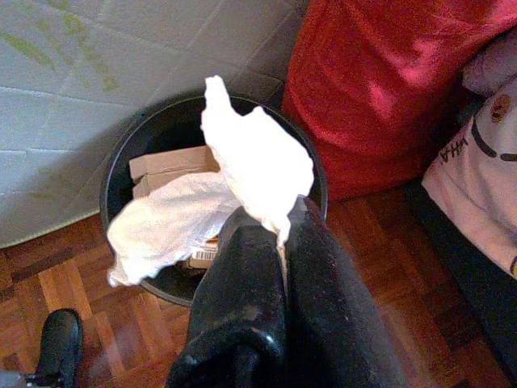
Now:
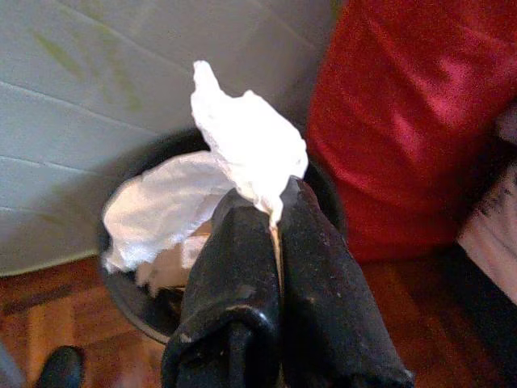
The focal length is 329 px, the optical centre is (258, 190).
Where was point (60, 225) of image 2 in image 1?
[51, 198]
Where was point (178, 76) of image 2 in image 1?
[153, 52]
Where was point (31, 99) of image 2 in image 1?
[5, 94]
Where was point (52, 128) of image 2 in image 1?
[30, 117]
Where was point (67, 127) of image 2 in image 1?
[46, 115]
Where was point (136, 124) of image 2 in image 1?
[115, 101]
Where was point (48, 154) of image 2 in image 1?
[31, 141]
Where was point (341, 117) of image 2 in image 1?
[319, 86]
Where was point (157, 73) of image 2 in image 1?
[132, 53]
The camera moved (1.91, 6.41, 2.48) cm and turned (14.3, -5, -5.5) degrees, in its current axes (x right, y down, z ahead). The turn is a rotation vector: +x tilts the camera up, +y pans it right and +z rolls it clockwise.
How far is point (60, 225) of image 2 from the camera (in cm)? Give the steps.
Match in image 1: (51, 198)
Lens distortion: small
Without the rotation = (51, 198) rotated by (-14.3, 5, 5.5) degrees = (80, 261)
Shift in y = 261 - 225 = 36 px
Pixels from centre = 261 - 190 = 71 px
Depth = (focal length · move down - pixels from centre · move ahead) / shift = (329 · 6.41 - 71 · 2.48) / 36 = (2108.89 - 176.08) / 36 = 1932.81 / 36 = 53.7 cm
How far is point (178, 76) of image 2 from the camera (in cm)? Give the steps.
Match in image 1: (153, 52)
Lens distortion: small
Without the rotation = (153, 52) rotated by (-14.3, 5, 5.5) degrees = (199, 136)
Shift in y = 136 - 76 = 60 px
Pixels from centre = 136 - 190 = -54 px
Depth = (focal length · move down - pixels from centre · move ahead) / shift = (329 · 6.41 - (-54) · 2.48) / 60 = (2108.89 - (-133.92)) / 60 = 2242.81 / 60 = 37.4 cm
